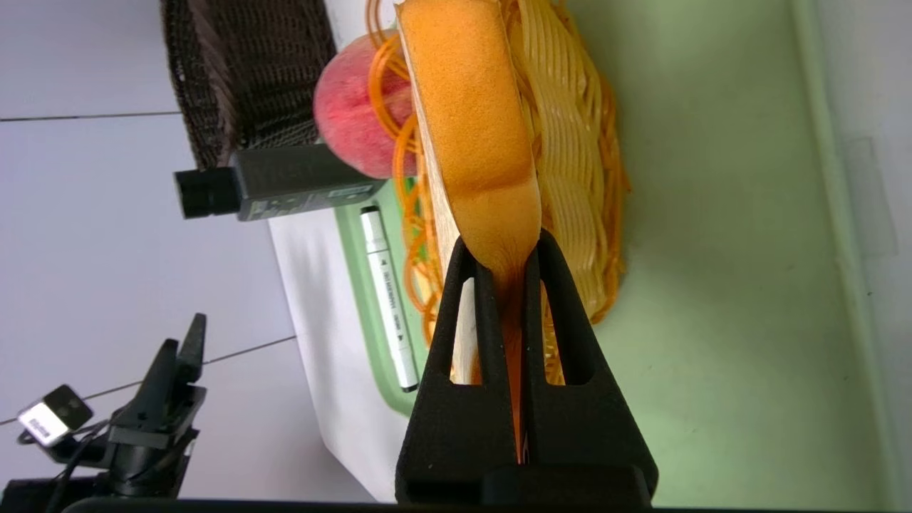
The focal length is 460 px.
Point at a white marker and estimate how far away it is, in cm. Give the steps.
Pixel: (378, 248)
Endpoints: (367, 207), (410, 391)
Apparent size = √((410 - 367)² + (391 - 207)²) = 189 px
Real size ≈ 15.0 cm
Depth = focal length × real size / apparent size = 460 × 15.0 / 189 = 36.5 cm
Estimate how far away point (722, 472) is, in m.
0.16
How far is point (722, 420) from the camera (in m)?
0.16
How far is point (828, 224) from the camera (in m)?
0.12
